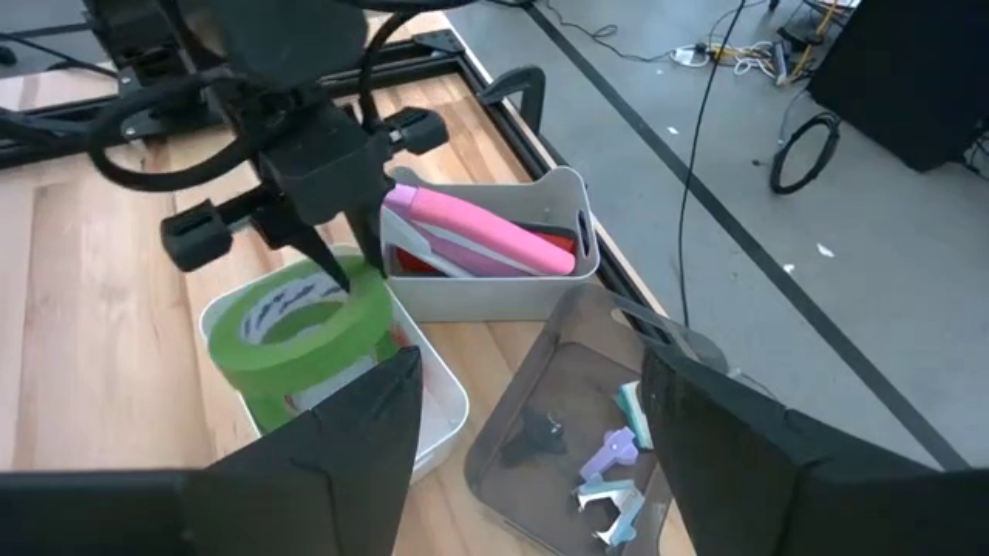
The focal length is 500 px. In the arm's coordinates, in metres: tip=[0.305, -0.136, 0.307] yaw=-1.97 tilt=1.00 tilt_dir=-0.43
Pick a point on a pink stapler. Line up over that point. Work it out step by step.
Pink stapler: at (486, 247)
Where the gripper would land: below the picture
Error right in the picture: about -0.004 m
Error up in the picture: about 0.226 m
Picture right, in the arm's axes = (cos(yaw), sin(yaw)) = (cos(-1.97), sin(-1.97)) = (-0.389, -0.921)
Picture up, in the arm's axes = (-sin(yaw), cos(yaw)) = (0.921, -0.389)
Move = error right * picture right + error up * picture up = -0.004 * (-0.389, -0.921) + 0.226 * (0.921, -0.389) = (0.210, -0.084) m
New position = tip + move = (0.305, -0.136) + (0.210, -0.084) = (0.515, -0.220) m
Length of the move = sqrt(0.210^2 + (-0.084)^2) = 0.226 m
Lined up already (within 0.02 m)? 0.226 >= 0.02, so no
